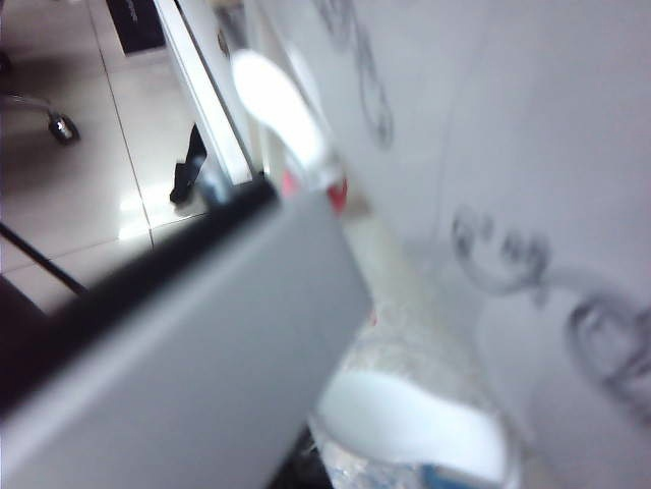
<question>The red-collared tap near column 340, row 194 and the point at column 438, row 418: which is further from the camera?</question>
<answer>The red-collared tap near column 340, row 194</answer>
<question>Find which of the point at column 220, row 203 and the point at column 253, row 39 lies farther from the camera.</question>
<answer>The point at column 253, row 39</answer>
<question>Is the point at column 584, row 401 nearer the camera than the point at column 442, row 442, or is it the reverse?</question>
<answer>The point at column 584, row 401</answer>
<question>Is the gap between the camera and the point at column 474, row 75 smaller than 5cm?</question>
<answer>No</answer>
